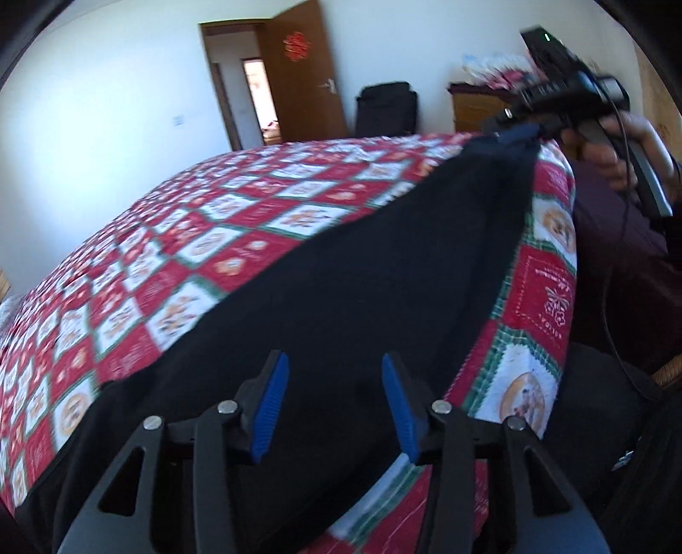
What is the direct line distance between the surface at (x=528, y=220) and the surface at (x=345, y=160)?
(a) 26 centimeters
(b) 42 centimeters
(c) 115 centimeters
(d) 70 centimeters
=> (b) 42 centimeters
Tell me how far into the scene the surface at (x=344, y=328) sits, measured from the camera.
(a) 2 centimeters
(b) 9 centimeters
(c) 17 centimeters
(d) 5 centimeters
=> (c) 17 centimeters
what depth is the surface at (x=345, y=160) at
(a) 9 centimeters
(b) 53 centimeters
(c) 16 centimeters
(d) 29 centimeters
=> (b) 53 centimeters
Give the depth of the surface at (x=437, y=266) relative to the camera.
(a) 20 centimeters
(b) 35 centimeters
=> (a) 20 centimeters
